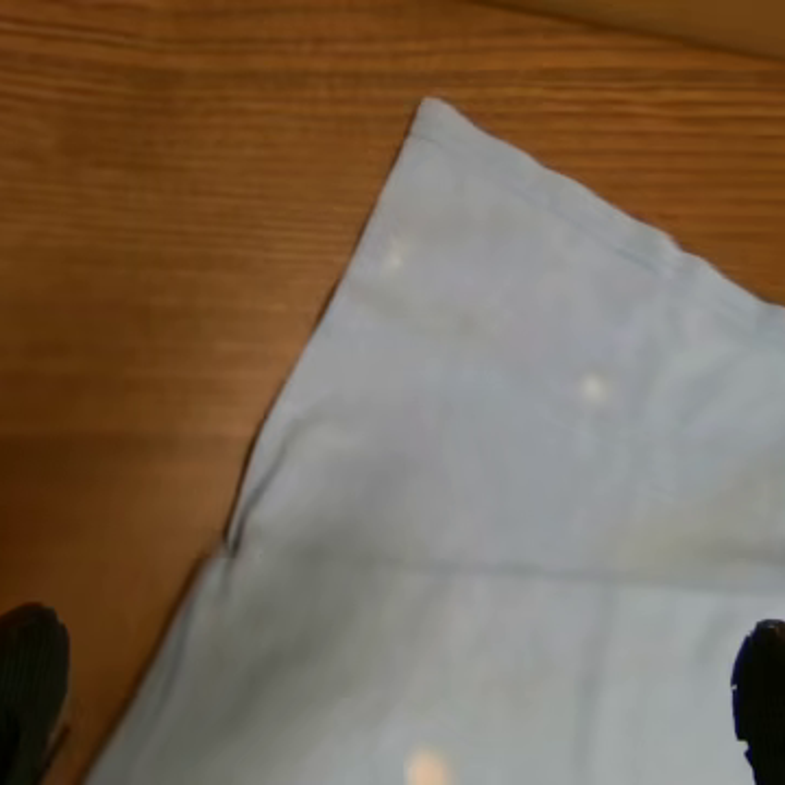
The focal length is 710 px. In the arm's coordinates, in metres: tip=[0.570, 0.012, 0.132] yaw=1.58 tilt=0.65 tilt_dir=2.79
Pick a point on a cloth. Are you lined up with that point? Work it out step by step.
Cloth: at (526, 530)
Spot straight below the gripper: (291, 558)
Offset right in the picture ≈ 0.079 m
Offset up in the picture ≈ 0.008 m
Picture right, in the arm's axes = (cos(yaw), sin(yaw)) = (cos(1.58), sin(1.58)) = (-0.009, 1.000)
Picture up, in the arm's axes = (-sin(yaw), cos(yaw)) = (-1.000, -0.009)
Move = offset right × picture right + offset up × picture up = 0.079 × (-0.009, 1.000) + 0.008 × (-1.000, -0.009) = (-0.009, 0.079) m
Goal = tip + move = (0.570, 0.012) + (-0.009, 0.079) = (0.561, 0.091) m
Length of the move = √((-0.009)² + 0.079²) = 0.080 m
Lined up (within 0.02 m)? 0.080 ≥ 0.02, so no
